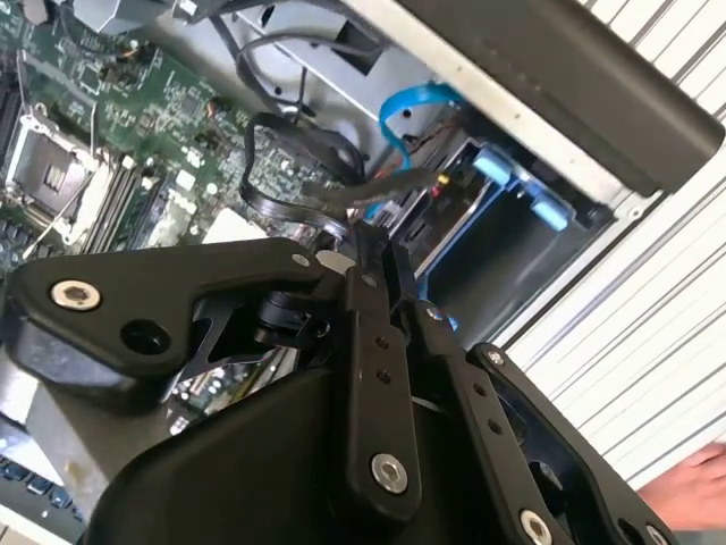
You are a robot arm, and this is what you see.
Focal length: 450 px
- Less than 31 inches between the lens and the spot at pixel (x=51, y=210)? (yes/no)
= yes
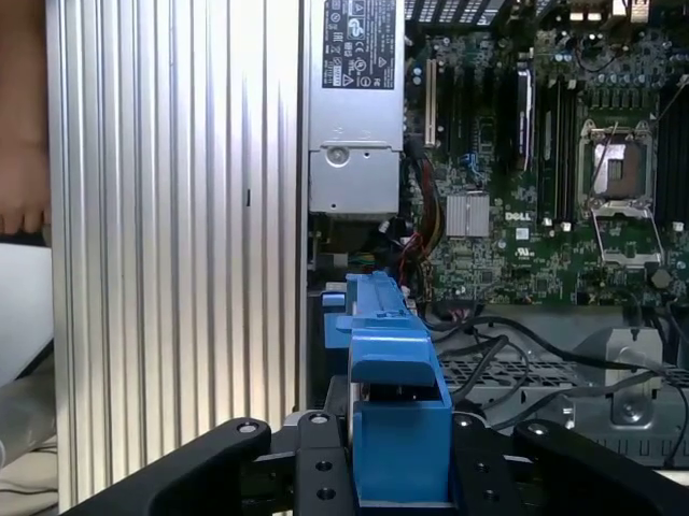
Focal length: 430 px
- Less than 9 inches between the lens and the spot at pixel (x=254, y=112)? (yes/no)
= no
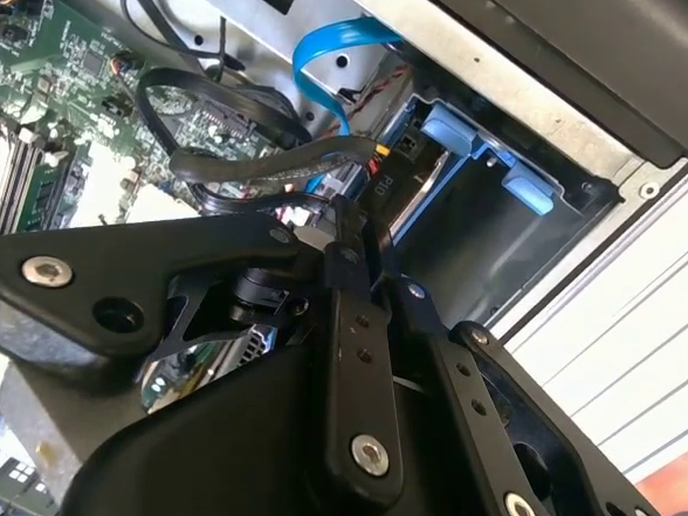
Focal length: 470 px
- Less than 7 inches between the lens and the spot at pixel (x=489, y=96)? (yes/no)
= yes
